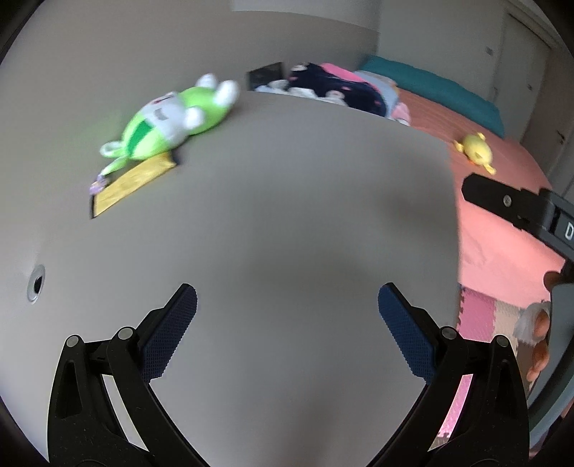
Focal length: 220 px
Query: Which of the flat yellow packet at (129,183) and the surface at (283,336) is the camera farther from?
Result: flat yellow packet at (129,183)
Query: Using depth, how far is the flat yellow packet at (129,183) from the surface at (382,149), in millimetres?
Result: 355
Query: i need the depth for the surface at (382,149)
Use millimetres.
Result: 284
Query: depth check: the surface at (264,332) vs the surface at (213,137), which is farther
Result: surface at (213,137)
Query: Depth to the surface at (239,88), please. Use millimetres.
Result: 455
Query: Let me check the distance from the surface at (254,235) to the surface at (250,146). Use millimetres.
Result: 149
